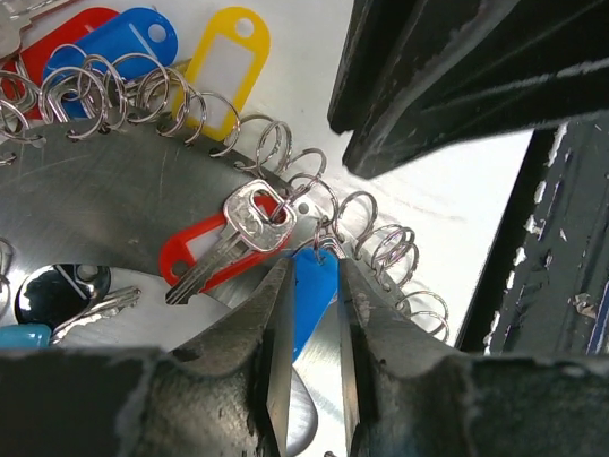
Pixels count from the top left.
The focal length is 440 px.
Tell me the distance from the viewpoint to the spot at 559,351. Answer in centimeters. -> approximately 20.9 centimeters
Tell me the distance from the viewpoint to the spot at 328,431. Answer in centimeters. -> approximately 17.6 centimeters
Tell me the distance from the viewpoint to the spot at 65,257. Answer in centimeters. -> approximately 14.6 centimeters
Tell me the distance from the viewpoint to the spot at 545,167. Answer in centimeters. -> approximately 21.0 centimeters
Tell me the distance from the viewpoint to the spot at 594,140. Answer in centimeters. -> approximately 21.8 centimeters
